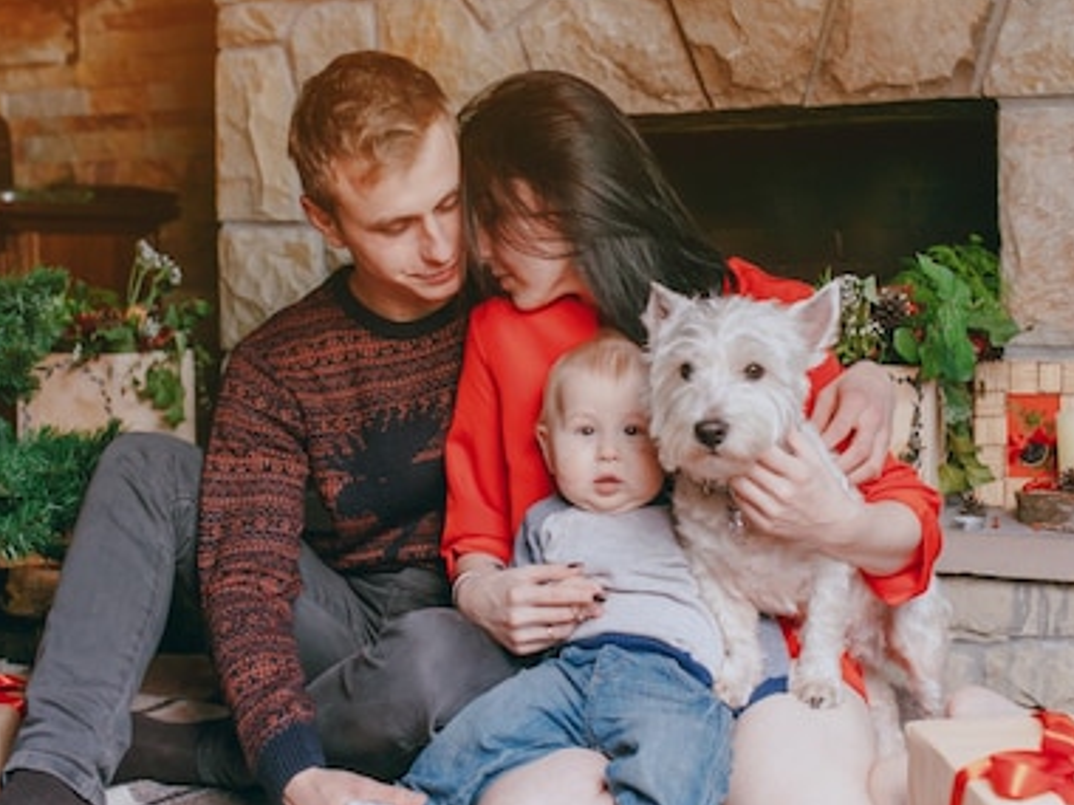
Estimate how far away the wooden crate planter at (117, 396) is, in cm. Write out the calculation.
Edges: (18, 402), (197, 402)
Physical span ≈ 35.0 cm
Apparent span = 197 − 18 = 179 px
Focal length ≈ 1520 px
Distance = focal length × physical span ÷ apparent span = 1520 × 35.0 ÷ 179 = 297.2 cm
